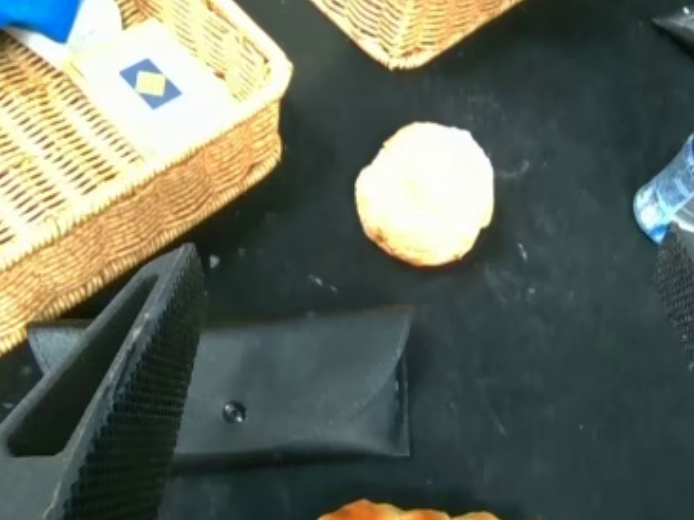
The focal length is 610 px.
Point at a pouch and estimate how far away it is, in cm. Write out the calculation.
Position in the image: (298, 378)
Opposite edges: (289, 322), (297, 460)
Apparent size = sqrt((297 - 289)**2 + (460 - 322)**2) = 138 px
Real size ~ 6.3 cm
Distance = focal length * real size / apparent size = 610 * 6.3 / 138 = 27.8 cm
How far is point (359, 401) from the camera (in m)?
0.279
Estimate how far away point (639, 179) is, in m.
0.409
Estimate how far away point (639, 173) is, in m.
0.411
